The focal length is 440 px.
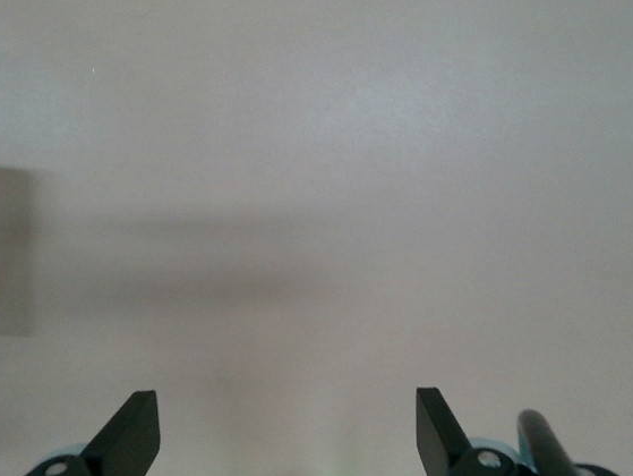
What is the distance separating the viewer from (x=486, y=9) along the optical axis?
0.57 metres

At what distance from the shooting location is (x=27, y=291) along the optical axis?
0.65 metres

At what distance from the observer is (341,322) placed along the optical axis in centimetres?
65.2

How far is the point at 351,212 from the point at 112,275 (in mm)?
361

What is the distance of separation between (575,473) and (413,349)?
0.58 metres

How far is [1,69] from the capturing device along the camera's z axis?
23.10 inches

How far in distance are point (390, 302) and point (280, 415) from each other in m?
0.25

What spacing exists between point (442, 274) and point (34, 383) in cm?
64.5

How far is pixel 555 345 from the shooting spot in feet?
2.15

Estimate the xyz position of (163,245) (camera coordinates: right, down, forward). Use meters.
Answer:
(-0.221, 0.011, 0.631)

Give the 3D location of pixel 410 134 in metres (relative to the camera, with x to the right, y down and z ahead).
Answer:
(0.129, -0.142, 0.599)

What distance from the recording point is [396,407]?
2.222 feet

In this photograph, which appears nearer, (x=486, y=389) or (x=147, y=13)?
(x=147, y=13)

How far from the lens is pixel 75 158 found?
0.61m

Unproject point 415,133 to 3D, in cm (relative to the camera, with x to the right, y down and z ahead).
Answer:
(13.5, -14.3, 59.9)

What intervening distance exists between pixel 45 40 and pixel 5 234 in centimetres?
27.8

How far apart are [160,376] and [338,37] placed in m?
0.56

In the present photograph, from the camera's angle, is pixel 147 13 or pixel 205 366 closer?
pixel 147 13

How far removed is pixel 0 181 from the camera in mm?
615

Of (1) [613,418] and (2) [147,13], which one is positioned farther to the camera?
(1) [613,418]

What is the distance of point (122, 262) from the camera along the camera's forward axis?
63.7 centimetres
